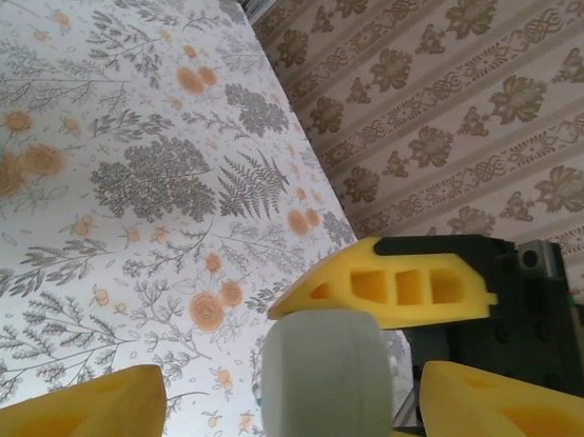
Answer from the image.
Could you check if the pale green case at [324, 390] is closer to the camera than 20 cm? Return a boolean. true
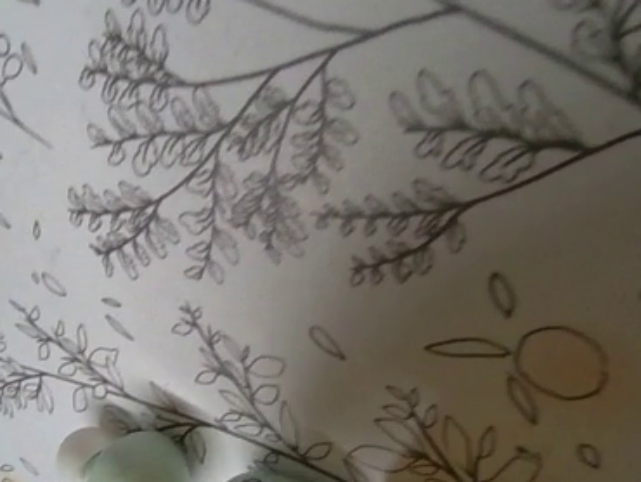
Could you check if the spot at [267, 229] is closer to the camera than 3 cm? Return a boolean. false
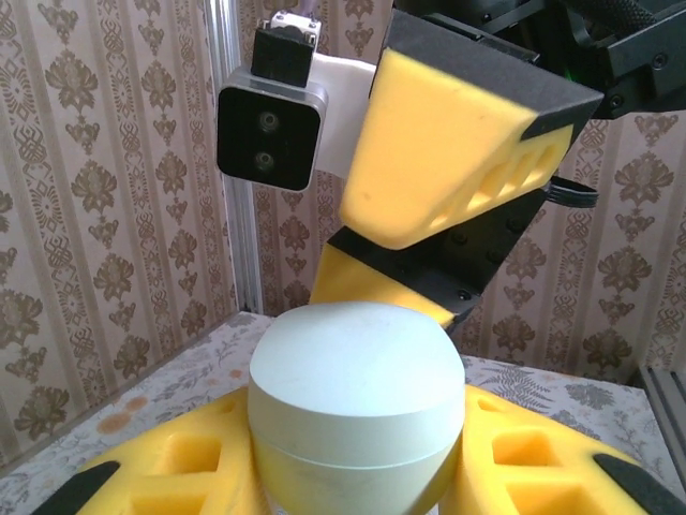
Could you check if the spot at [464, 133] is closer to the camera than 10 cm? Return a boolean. true
